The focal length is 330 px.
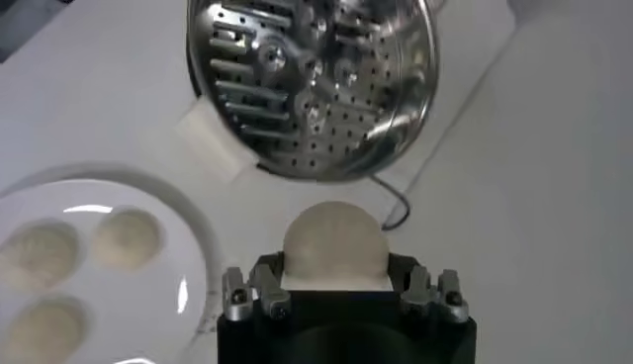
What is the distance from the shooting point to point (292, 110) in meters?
0.411

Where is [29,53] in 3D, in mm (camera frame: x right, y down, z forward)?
(-377, -171, 422)

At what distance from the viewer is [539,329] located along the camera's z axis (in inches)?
12.87

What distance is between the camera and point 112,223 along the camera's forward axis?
45.8cm

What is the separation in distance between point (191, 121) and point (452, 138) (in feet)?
1.745

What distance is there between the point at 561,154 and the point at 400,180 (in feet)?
0.890

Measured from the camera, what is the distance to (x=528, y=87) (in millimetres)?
598

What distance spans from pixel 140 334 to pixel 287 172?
34.0 centimetres

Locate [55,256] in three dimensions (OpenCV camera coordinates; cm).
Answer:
(-35.2, 9.4, 43.3)

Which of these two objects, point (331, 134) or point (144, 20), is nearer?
point (331, 134)

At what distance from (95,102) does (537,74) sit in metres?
0.735

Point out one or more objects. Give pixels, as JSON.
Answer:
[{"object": "bun", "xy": [334, 242]}]

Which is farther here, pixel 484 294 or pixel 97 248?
pixel 97 248

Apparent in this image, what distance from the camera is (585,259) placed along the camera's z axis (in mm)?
339

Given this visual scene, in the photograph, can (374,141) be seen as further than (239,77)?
Yes

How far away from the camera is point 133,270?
475mm

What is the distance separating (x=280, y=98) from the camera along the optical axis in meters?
0.404

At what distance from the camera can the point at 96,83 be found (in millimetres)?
451
